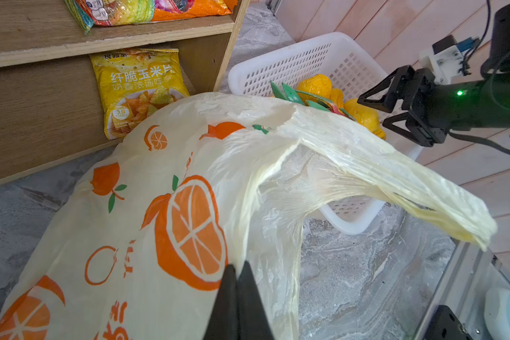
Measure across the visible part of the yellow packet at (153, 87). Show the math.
Actual span ≈ 11.7 cm
Opposite edges: (100, 97), (183, 82)
Apparent span = √((183 - 100)² + (97 - 82)²) = 84 px
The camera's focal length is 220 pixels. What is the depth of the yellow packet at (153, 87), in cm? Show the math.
Depth = focal length × actual span / apparent span = 220 × 11.7 / 84 = 30.6 cm
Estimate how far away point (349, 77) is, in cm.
50.0
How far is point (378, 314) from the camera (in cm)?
34.0
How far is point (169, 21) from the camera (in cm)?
21.7
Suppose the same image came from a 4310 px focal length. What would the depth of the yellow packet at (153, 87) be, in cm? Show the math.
Depth = focal length × actual span / apparent span = 4310 × 11.7 / 84 = 600.3 cm
